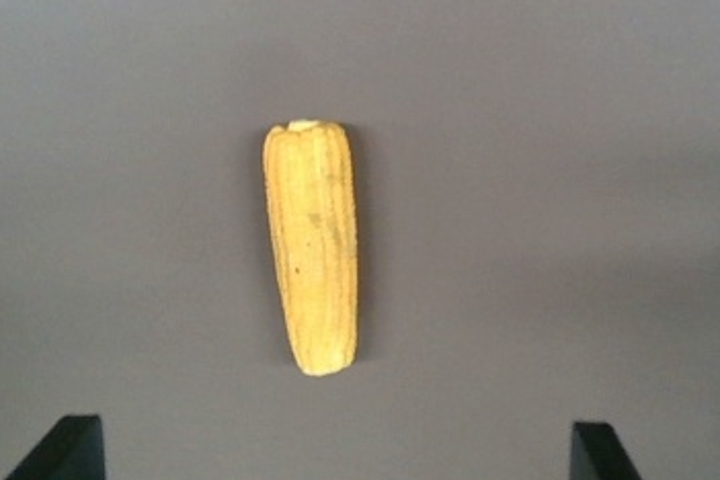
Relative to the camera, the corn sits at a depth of 45.0 centimeters.
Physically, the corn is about 15.2 centimeters in length.
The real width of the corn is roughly 4.8 centimeters.
